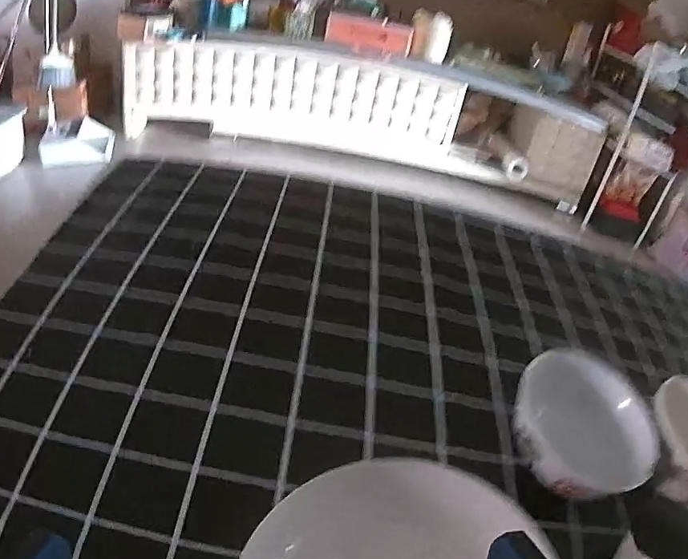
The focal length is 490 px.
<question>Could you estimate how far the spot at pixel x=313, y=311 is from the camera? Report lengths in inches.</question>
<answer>Depth: 15.2 in.</answer>
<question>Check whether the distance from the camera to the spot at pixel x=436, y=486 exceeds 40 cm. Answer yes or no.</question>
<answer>No.</answer>
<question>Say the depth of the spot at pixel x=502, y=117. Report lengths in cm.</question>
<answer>I'd estimate 190.5 cm.</answer>
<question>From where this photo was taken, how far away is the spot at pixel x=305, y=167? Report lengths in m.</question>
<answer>Roughly 1.610 m.</answer>
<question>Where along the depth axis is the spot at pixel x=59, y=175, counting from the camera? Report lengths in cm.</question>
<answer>136.4 cm.</answer>
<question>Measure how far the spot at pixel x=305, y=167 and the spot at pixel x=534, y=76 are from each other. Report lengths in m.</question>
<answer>approx 0.916 m</answer>
